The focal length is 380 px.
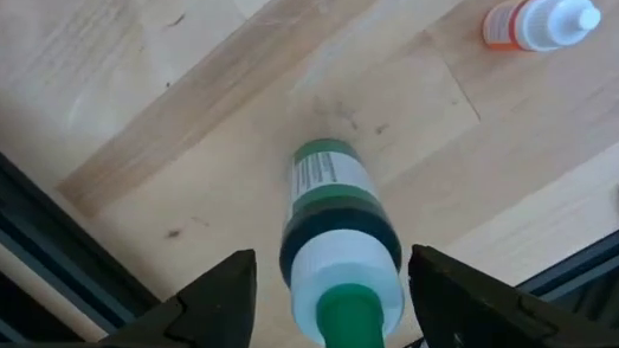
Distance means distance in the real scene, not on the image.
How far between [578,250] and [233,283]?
200mm

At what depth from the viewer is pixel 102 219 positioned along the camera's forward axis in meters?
0.192

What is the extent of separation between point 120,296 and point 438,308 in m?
0.167

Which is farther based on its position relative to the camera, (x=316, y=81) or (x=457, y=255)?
(x=457, y=255)

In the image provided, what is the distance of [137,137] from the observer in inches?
6.95

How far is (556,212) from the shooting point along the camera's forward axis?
195mm

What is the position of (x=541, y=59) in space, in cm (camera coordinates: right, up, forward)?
(9.8, 4.8, 16.7)

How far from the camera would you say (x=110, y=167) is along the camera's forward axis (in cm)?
18.1

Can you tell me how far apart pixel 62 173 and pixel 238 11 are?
0.380 ft

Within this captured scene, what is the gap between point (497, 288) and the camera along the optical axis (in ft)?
0.252

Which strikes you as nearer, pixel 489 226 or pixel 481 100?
pixel 481 100

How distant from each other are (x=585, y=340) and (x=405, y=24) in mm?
135

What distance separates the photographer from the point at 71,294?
0.185 meters

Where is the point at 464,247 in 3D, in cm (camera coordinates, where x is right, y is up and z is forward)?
(8.1, -3.9, 20.1)

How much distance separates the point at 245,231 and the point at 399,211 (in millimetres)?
79

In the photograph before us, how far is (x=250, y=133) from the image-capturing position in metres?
0.177

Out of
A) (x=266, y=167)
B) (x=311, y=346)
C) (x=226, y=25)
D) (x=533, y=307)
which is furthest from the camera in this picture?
(x=311, y=346)

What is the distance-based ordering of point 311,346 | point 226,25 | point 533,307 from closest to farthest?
point 533,307 → point 226,25 → point 311,346

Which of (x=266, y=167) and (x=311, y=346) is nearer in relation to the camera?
(x=266, y=167)

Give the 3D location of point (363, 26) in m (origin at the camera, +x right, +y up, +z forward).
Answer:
(0.022, 0.060, 0.161)

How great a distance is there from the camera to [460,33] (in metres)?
0.163

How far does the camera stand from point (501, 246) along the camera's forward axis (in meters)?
0.201

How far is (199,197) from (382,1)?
120 millimetres
